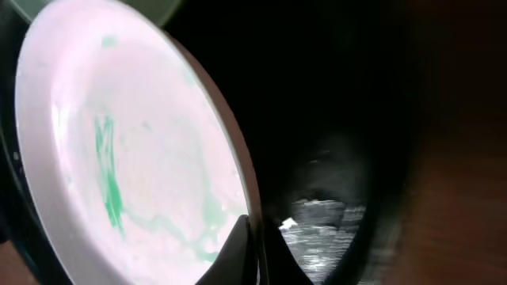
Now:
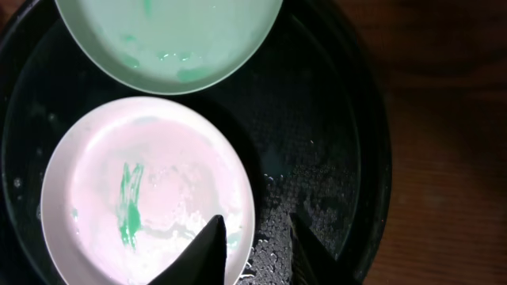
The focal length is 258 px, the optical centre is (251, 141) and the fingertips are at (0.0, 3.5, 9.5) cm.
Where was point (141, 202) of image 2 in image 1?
[118, 173]
